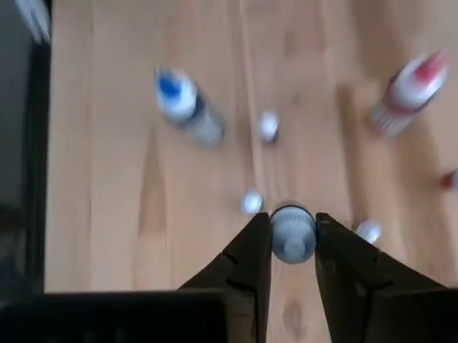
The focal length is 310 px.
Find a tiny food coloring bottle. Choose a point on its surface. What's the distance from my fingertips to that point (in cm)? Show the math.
Where the fingertips would meet: at (291, 225), depth ≈ 10.9 cm
Tiny food coloring bottle: at (290, 232), depth ≈ 9.9 cm
Forward = object depth - fingertip depth = 9.9 - 10.9 = -1.0 cm
Right of the fingertips ≈ -0.1 cm
Down from the fingertips ≈ 0.1 cm
Distance = √(forward² + right² + down²) = √((-1.0)² + (-0.1)² + 0.1²) = 1.0 cm
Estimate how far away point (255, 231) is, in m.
0.09
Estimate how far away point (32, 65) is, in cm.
35.8
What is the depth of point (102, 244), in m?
0.31
